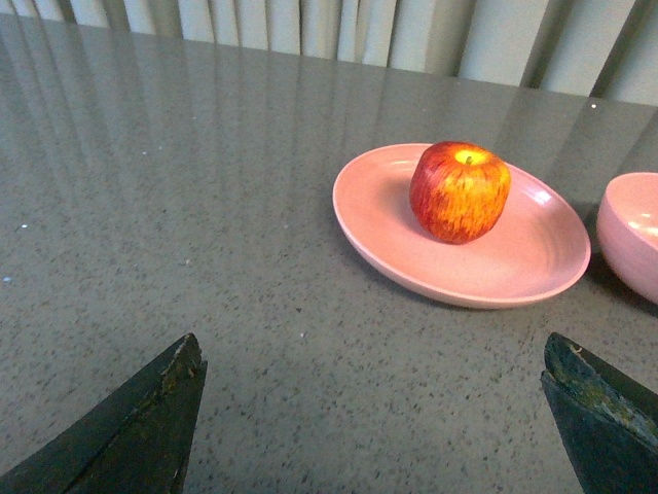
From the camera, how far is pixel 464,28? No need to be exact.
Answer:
It's 62 cm away.
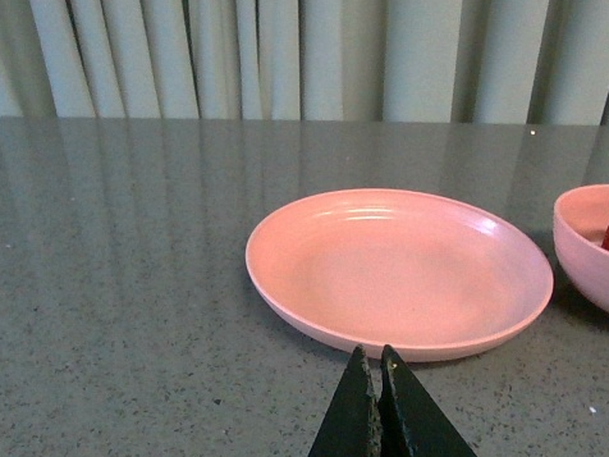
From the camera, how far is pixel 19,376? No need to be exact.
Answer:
It's 27 cm away.
